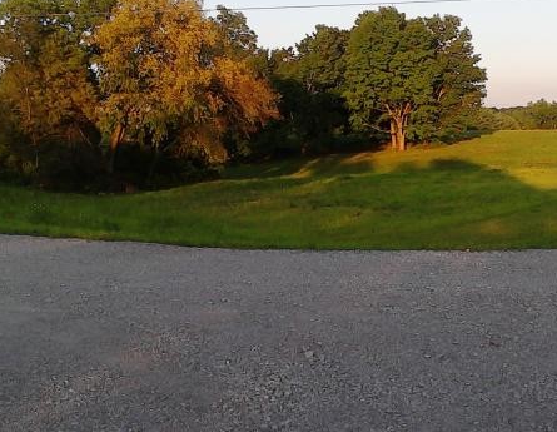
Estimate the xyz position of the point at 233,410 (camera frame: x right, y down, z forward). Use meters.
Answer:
(-0.34, 1.49, 5.16)

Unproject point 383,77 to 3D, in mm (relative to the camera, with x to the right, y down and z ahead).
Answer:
(8194, -10839, 50156)

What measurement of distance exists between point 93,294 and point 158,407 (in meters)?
4.13

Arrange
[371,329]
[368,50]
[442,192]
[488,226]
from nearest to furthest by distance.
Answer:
[371,329]
[488,226]
[442,192]
[368,50]

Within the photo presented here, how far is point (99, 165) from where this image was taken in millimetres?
34987

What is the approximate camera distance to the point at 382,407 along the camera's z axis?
5078 mm

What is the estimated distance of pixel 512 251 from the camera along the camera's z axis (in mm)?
12826

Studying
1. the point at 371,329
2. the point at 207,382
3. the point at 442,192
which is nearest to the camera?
the point at 207,382

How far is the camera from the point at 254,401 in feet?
17.4

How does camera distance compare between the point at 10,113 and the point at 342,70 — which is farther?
the point at 342,70

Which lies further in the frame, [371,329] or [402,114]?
[402,114]

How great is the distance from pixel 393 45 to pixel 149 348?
4829cm

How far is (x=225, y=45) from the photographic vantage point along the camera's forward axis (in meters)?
35.6

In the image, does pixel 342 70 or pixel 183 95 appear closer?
pixel 183 95

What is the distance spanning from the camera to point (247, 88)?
1325 inches

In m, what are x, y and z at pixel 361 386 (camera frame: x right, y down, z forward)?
(0.70, 1.43, 5.51)

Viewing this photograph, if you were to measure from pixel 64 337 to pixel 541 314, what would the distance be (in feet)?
17.5

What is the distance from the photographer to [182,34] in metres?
31.1

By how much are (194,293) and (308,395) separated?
4.01 meters

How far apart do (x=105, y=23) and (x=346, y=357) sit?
94.6 ft

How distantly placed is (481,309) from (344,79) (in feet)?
157

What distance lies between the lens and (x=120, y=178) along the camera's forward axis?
123ft

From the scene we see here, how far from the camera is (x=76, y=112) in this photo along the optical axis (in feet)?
110
